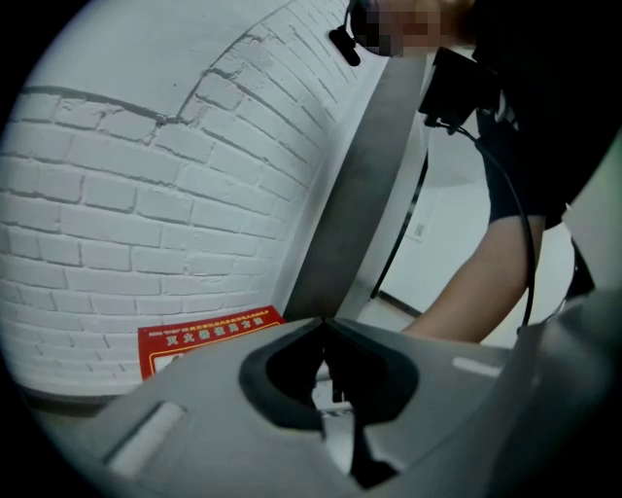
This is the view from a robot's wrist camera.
nearer to lens (pixel (218, 321) / pixel (300, 291)): Pixel (218, 321)
pixel (422, 215)/pixel (187, 324) closer to camera: Pixel (187, 324)
pixel (195, 317) range from camera: 322 mm
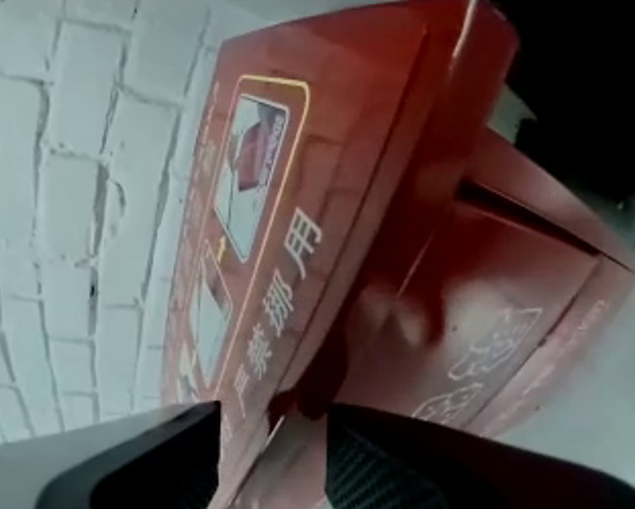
nearer to lens (pixel (62, 107) / pixel (29, 356)): Pixel (62, 107)
pixel (96, 33)/pixel (123, 184) closer to camera: Pixel (96, 33)
pixel (50, 86) range from camera: 182 mm
